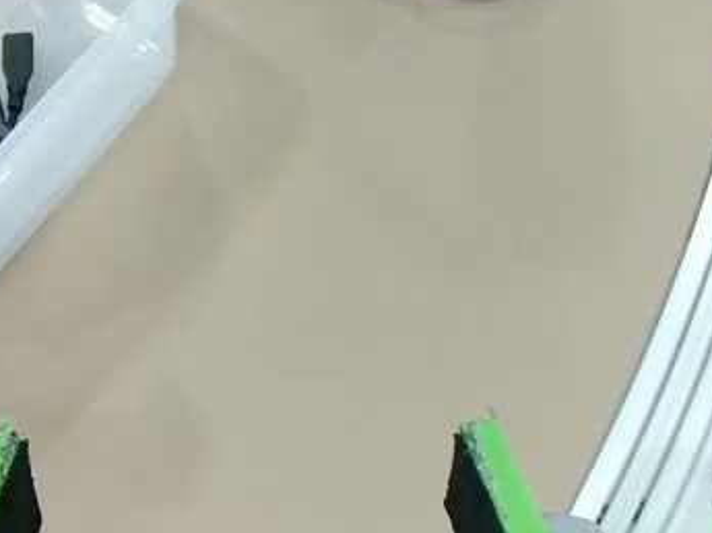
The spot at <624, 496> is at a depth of 59 centimeters.
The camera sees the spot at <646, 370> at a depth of 62 centimeters.
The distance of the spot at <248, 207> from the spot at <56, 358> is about 16 centimeters.
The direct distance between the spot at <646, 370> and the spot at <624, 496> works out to 11 centimeters.
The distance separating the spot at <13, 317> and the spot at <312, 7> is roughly 31 centimeters.
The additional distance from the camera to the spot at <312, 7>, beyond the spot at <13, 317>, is 8 centimeters.
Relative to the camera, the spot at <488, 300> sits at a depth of 47 centimeters.
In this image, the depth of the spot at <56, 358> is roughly 44 centimeters.
